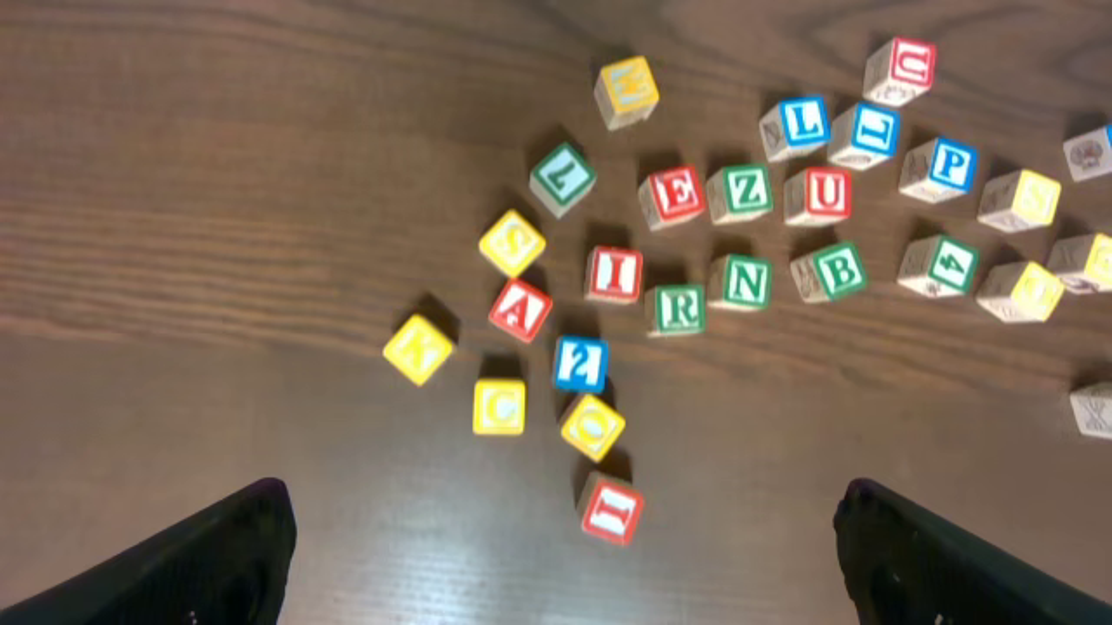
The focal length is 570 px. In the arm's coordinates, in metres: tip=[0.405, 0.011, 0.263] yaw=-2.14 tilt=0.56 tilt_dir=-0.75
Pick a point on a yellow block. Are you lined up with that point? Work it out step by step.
Yellow block: at (511, 243)
Where the gripper would land: (513, 406)
Offset right in the image ≈ -0.003 m
Offset up in the image ≈ 0.097 m
Image right, in the arm's axes = (cos(yaw), sin(yaw)) = (cos(-2.14), sin(-2.14)) = (-0.539, -0.842)
Image up, in the arm's axes = (-sin(yaw), cos(yaw)) = (0.842, -0.539)
Move = offset right × image right + offset up × image up = -0.003 × (-0.539, -0.842) + 0.097 × (0.842, -0.539) = (0.083, -0.050) m
Goal = tip + move = (0.405, 0.011) + (0.083, -0.050) = (0.488, -0.039) m
Distance to move = √(0.083² + (-0.050)²) = 0.097 m
Lined up (within 0.02 m)? 0.097 ≥ 0.02, so no
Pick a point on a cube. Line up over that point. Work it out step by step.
Cube: at (940, 259)
Where the gripper would land: (513, 406)
Offset right in the image ≈ 0.274 m
Offset up in the image ≈ 0.095 m
Image right, in the arm's axes = (cos(yaw), sin(yaw)) = (cos(-2.14), sin(-2.14)) = (-0.539, -0.842)
Image up, in the arm's axes = (-sin(yaw), cos(yaw)) = (0.842, -0.539)
Move = offset right × image right + offset up × image up = 0.274 × (-0.539, -0.842) + 0.095 × (0.842, -0.539) = (-0.068, -0.282) m
Goal = tip + move = (0.405, 0.011) + (-0.068, -0.282) = (0.337, -0.271) m
Distance to move = √((-0.068)² + (-0.282)²) = 0.290 m
Lined up before moving (within 0.02 m)? 0.290 ≥ 0.02, so no
